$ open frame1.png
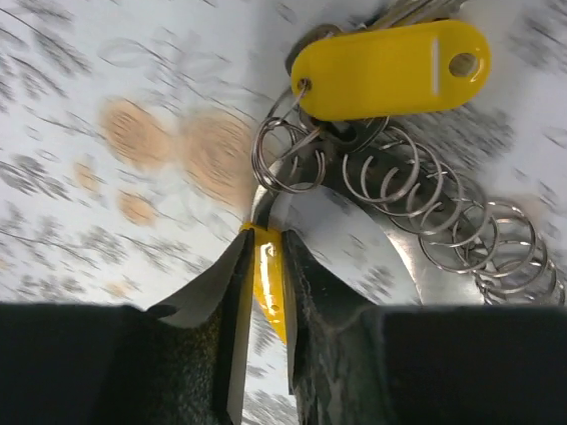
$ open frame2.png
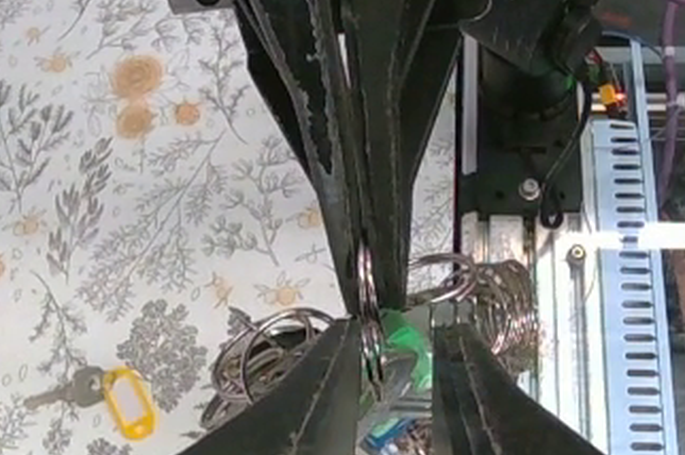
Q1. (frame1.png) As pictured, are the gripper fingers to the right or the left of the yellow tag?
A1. left

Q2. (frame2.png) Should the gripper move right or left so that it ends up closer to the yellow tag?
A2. left

